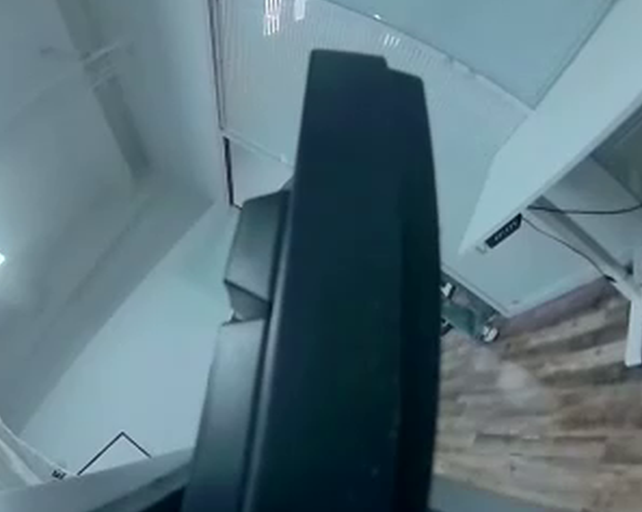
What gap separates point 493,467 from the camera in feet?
3.81

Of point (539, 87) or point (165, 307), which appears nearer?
point (539, 87)

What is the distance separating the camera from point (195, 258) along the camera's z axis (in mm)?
2689

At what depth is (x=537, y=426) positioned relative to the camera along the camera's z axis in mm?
1112

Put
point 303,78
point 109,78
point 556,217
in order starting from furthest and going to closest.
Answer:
1. point 109,78
2. point 303,78
3. point 556,217

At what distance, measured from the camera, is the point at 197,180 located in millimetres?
2840

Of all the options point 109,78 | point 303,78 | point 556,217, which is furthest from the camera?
point 109,78

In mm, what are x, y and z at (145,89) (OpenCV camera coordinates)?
(-1284, -1311, 2164)

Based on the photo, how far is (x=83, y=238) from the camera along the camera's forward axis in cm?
257.9

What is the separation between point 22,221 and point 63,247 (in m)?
0.54

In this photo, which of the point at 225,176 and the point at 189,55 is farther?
the point at 225,176

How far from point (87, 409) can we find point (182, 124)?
2.37 metres

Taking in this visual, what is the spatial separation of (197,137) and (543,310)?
99.56 inches

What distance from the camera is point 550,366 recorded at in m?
1.28

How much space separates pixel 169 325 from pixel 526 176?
2.47 meters

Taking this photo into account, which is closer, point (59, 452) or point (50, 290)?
point (59, 452)

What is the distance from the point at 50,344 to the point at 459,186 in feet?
10.30

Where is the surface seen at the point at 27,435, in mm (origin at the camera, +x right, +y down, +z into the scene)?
(-2368, 1436, 1766)

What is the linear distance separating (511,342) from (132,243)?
297.6 cm

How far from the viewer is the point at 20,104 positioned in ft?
4.99

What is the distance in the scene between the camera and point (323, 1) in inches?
46.47

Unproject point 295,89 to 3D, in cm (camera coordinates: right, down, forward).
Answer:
(-11.5, -85.8, 161.2)

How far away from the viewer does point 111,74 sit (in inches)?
82.52
